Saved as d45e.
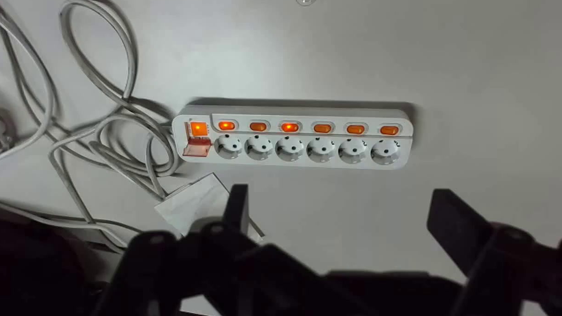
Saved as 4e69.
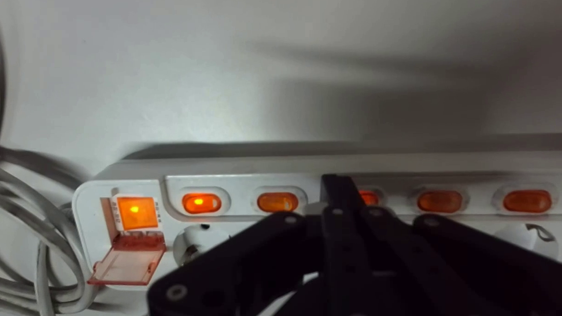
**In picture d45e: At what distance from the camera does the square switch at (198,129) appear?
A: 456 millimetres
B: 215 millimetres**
A

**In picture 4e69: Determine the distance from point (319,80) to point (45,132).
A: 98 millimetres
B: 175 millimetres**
B

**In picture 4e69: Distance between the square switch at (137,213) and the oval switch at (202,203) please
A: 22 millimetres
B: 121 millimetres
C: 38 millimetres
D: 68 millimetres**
C

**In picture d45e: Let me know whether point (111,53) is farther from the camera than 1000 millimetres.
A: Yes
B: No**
B

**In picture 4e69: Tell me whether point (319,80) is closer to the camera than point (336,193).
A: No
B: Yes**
A

